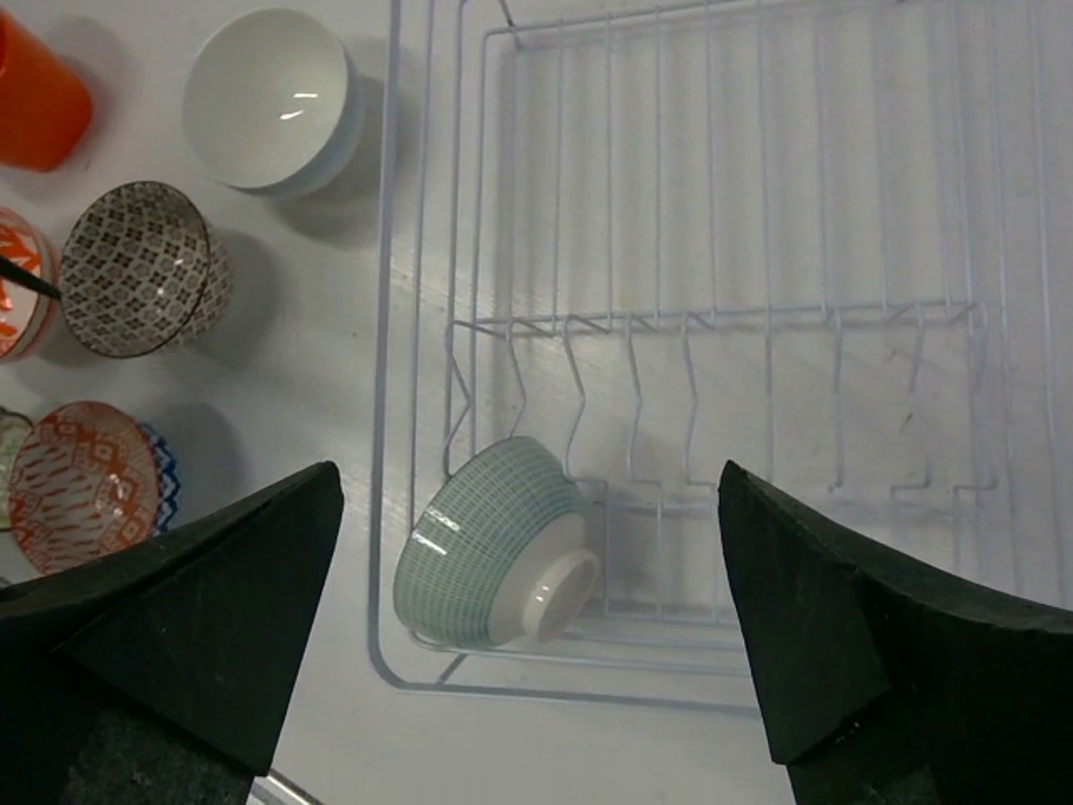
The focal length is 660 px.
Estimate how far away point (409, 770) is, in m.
0.409
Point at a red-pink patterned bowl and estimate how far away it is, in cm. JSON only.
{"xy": [84, 493], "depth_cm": 45.6}
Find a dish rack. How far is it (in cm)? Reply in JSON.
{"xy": [758, 233], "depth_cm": 39.2}
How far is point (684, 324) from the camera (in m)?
0.393
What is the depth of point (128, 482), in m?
0.454
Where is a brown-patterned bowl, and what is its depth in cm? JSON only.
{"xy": [143, 267], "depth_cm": 46.4}
